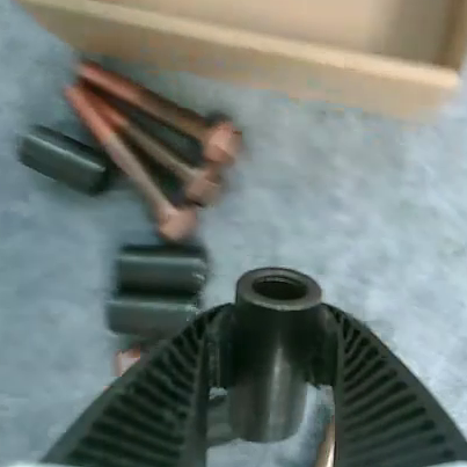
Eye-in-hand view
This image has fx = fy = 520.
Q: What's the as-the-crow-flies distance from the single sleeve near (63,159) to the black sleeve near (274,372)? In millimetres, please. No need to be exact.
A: 138
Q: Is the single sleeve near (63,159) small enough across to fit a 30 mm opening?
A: Yes.
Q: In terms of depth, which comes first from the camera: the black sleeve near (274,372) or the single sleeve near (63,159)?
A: black sleeve
